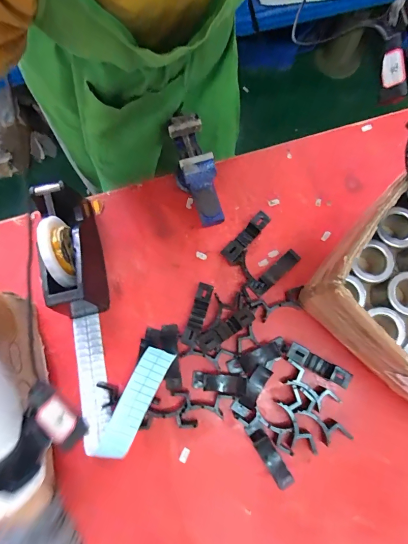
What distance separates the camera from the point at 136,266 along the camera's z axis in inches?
22.14

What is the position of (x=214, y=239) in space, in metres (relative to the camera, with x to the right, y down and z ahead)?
(0.019, -0.057, 0.567)

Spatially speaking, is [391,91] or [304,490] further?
[304,490]

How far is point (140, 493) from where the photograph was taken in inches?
18.89

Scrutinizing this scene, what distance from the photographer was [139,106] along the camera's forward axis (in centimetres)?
49.9

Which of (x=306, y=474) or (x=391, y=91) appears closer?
(x=391, y=91)

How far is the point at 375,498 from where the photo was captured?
0.481 metres

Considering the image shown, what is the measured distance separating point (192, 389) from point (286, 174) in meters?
0.421

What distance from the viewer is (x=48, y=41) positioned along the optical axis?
42.8cm

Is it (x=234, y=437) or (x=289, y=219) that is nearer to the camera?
(x=234, y=437)

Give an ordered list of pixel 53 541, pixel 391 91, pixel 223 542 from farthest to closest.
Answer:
pixel 223 542 > pixel 391 91 > pixel 53 541

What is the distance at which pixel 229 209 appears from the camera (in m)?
0.580

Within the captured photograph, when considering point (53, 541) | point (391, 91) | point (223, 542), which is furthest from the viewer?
point (223, 542)

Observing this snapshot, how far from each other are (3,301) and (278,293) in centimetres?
42.2

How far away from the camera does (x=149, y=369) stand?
0.478 m

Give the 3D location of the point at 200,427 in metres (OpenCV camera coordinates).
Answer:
(-0.005, 0.248, 0.506)

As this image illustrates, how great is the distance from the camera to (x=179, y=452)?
0.494 meters

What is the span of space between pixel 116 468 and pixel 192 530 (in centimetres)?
14.5

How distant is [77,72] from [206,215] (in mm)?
275

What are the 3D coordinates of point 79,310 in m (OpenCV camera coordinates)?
(-0.212, 0.066, 0.542)

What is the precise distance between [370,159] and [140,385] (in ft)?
1.942

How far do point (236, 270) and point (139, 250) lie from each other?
17.6 centimetres

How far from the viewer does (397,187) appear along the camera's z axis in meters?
0.398
